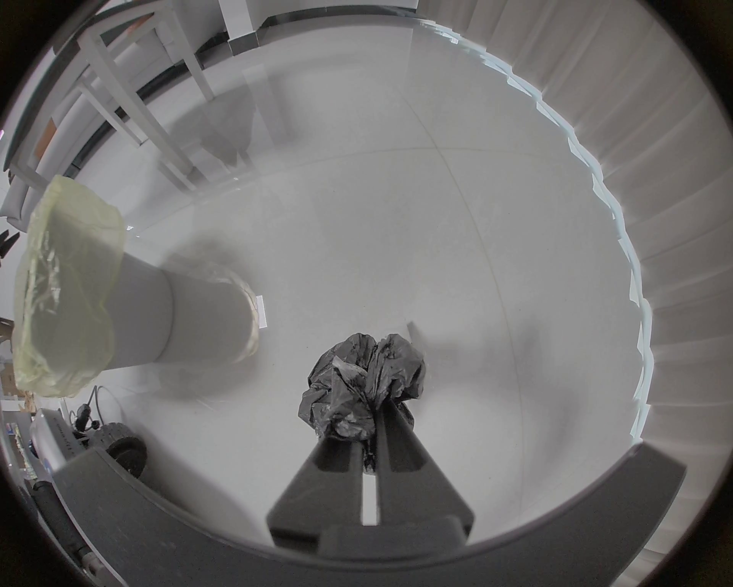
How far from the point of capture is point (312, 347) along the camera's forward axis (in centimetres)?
25.6

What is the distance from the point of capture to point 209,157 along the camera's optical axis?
0.313 meters

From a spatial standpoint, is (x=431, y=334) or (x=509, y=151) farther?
(x=509, y=151)

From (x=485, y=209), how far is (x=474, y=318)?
0.198 meters

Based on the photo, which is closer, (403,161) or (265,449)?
(265,449)

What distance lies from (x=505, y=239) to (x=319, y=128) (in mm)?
422

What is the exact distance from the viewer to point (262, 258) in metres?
0.277

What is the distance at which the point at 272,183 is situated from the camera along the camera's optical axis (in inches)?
11.93

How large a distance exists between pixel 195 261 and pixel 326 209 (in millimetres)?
244

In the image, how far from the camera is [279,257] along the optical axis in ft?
0.913

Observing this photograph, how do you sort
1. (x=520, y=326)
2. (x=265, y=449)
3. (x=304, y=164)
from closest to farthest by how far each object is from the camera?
(x=265, y=449) < (x=520, y=326) < (x=304, y=164)

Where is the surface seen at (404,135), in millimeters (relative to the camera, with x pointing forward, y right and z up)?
(334, 78, 320)

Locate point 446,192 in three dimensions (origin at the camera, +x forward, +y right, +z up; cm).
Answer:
(31.0, 14.2, 17.8)

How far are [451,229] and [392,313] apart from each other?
0.551 ft

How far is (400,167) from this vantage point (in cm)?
31.6

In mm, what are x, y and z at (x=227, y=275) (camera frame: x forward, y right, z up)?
(270, -216, 29)

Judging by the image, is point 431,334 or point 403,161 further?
point 403,161

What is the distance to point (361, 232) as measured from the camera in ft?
0.949

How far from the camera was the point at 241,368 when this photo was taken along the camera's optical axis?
0.806 ft

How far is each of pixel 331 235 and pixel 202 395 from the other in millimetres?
322

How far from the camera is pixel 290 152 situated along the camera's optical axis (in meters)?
0.318

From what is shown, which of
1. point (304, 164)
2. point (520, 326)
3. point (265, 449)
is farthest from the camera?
point (304, 164)

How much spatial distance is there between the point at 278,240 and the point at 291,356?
173 mm
